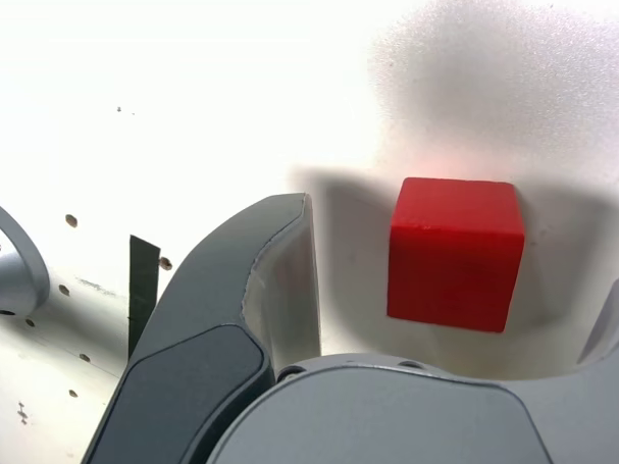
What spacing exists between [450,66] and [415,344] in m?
0.13

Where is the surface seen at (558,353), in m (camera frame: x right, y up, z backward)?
(0.112, -0.055, -0.178)

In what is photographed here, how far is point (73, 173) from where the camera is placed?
0.707 feet

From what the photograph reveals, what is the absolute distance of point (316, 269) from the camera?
0.641 feet

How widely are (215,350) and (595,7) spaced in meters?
0.14

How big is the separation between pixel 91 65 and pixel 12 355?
0.30 meters

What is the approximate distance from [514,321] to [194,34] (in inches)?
7.19

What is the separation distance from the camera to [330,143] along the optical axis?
162mm

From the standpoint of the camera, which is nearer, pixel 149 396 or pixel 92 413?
pixel 149 396

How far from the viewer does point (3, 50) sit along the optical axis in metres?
0.19

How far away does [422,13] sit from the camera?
0.427ft

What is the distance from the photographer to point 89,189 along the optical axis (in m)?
0.22

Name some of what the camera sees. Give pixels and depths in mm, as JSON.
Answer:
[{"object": "red cube", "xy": [455, 252], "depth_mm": 123}]

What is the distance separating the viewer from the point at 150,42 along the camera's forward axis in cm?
16.4

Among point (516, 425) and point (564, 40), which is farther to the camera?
point (564, 40)

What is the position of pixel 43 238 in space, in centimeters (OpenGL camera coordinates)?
(-17.1, -0.4, -25.2)

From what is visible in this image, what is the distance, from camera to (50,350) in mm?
323

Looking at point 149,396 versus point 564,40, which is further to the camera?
point 564,40
